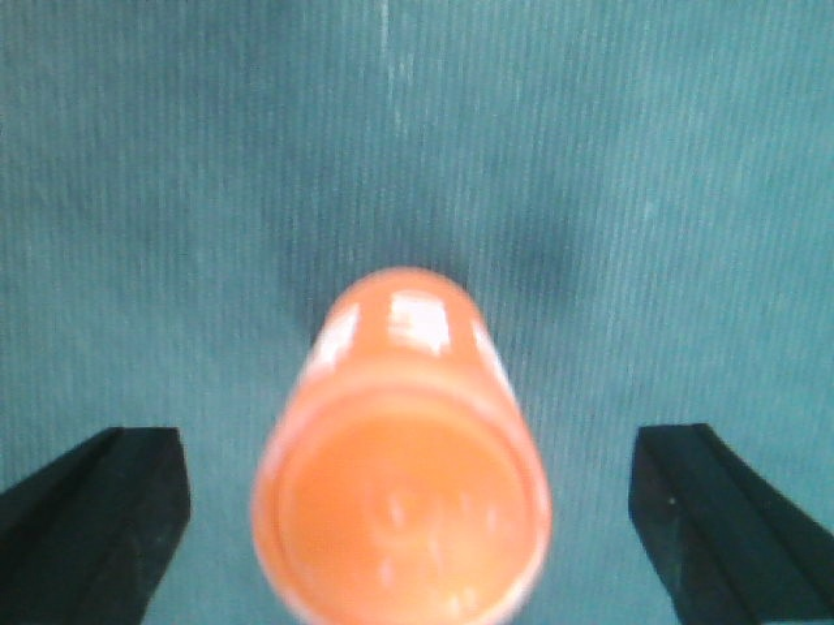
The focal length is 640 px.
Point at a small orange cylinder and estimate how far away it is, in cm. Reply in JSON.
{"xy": [404, 513], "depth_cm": 9.4}
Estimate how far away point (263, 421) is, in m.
0.182
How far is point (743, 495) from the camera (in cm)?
8.5
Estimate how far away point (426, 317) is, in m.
0.138
